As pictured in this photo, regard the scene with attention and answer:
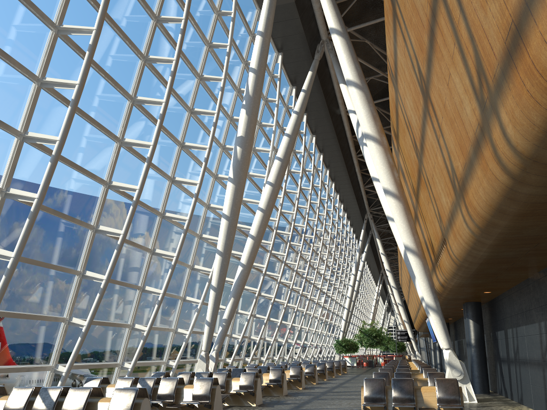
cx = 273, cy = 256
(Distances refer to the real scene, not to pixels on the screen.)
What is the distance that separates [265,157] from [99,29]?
510 inches

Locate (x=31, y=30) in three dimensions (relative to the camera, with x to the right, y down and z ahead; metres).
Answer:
(-4.45, -4.16, 8.67)

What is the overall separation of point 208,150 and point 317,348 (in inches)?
1266

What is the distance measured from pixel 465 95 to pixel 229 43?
10757 mm

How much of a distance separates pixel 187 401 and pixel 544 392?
7661 mm

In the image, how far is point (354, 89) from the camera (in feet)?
44.4

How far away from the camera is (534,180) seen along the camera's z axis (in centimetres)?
482

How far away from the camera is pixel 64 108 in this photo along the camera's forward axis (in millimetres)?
9758

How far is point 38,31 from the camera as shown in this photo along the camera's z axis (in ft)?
28.9

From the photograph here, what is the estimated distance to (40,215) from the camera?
9.67 meters

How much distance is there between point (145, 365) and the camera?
1462cm

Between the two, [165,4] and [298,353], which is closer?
[165,4]

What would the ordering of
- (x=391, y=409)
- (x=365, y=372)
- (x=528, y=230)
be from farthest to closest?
1. (x=365, y=372)
2. (x=391, y=409)
3. (x=528, y=230)

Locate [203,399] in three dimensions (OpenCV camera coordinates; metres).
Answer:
(-1.46, 2.98, 9.78)

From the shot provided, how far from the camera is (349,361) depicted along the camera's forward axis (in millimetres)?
44896

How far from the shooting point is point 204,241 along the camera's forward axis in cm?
1703

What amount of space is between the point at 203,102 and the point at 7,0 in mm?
7410

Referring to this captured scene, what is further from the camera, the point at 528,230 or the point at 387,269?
the point at 387,269

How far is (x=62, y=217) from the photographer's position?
33.3 ft

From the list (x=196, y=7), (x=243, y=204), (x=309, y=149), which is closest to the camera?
(x=196, y=7)

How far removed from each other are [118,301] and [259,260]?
11.1m

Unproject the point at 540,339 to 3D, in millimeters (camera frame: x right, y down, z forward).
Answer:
(5839, 1821, 10306)

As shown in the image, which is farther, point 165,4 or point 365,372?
point 365,372
